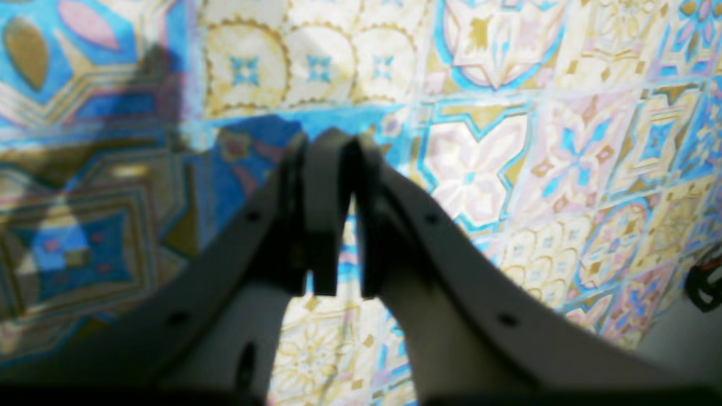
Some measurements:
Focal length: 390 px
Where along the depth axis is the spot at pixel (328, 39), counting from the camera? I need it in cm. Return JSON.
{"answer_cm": 14.3}
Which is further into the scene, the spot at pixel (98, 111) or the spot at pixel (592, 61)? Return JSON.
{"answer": "spot at pixel (592, 61)"}
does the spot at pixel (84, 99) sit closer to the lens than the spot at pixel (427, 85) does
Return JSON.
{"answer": true}
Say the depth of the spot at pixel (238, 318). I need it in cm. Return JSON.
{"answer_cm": 6.8}
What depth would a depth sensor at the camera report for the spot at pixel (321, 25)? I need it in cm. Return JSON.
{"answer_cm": 13.9}
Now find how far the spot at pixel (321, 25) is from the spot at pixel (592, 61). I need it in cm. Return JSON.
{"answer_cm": 16.8}
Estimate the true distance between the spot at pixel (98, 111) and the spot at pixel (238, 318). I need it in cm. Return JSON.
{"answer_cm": 9.2}
